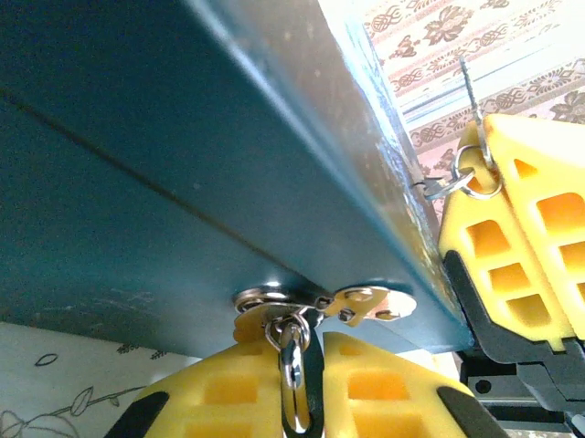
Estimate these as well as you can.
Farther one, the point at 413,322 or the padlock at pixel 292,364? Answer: The point at 413,322
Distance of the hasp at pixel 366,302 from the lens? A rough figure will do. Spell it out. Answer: Seven centimetres
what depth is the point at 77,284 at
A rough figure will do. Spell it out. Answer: Six centimetres
